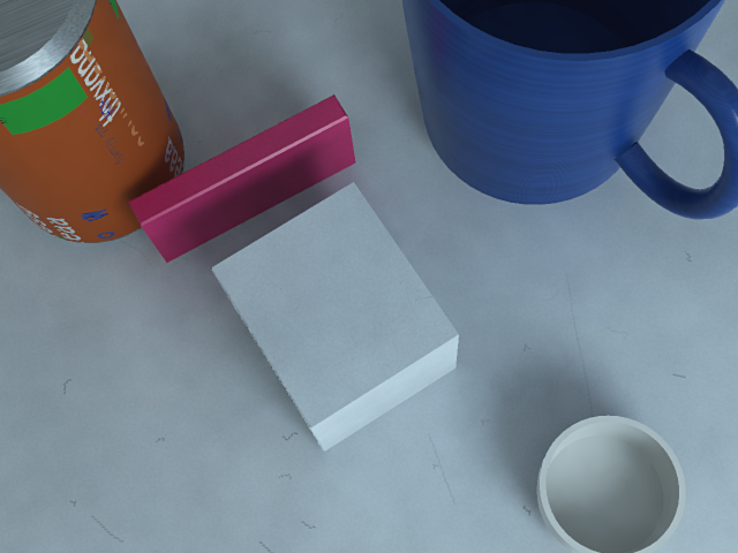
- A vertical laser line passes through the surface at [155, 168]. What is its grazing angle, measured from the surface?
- around 0°
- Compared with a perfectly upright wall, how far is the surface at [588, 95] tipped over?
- around 3°
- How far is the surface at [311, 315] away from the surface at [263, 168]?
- around 6.0 cm
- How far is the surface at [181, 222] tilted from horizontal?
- around 90°
